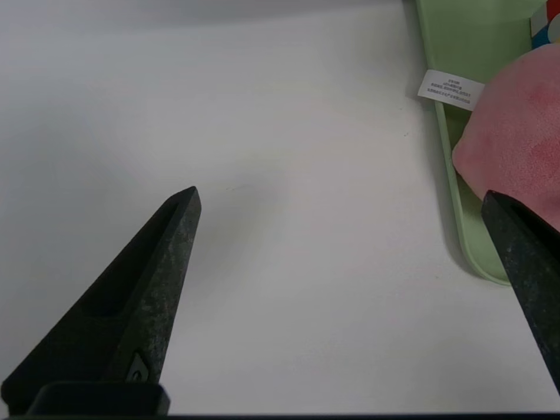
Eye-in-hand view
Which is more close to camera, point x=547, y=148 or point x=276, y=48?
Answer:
Point x=547, y=148
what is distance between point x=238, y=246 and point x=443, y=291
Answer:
About 14.6 centimetres
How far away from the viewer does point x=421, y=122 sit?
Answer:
About 27.3 centimetres
